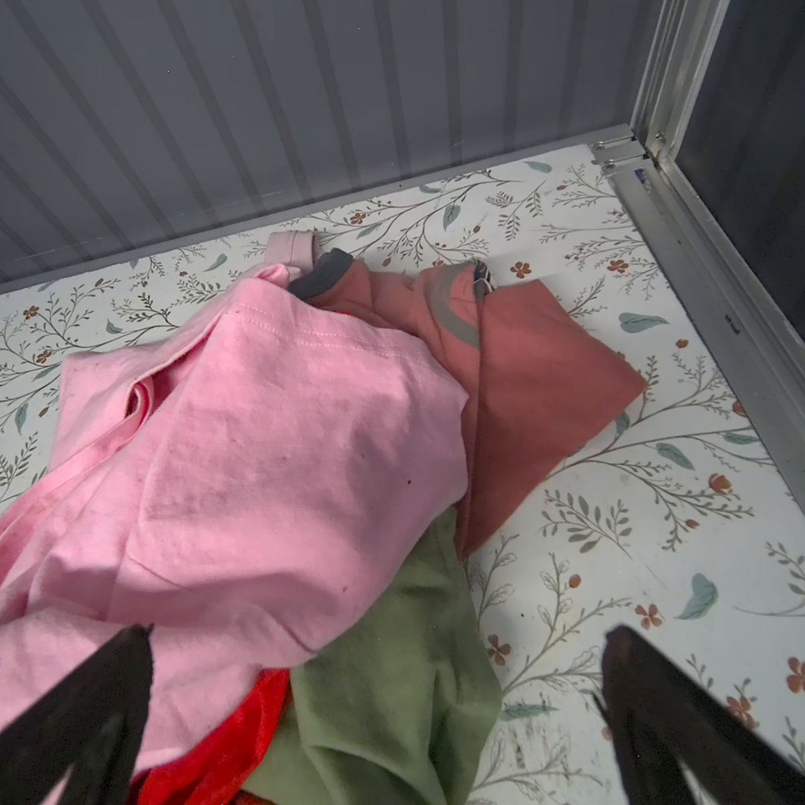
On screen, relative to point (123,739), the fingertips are higher.
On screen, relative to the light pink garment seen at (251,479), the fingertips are lower.
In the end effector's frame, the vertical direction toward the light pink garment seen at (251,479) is down.
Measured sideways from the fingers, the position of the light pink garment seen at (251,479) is 5 centimeters to the left.
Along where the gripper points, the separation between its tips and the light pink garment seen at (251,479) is 10 centimeters.
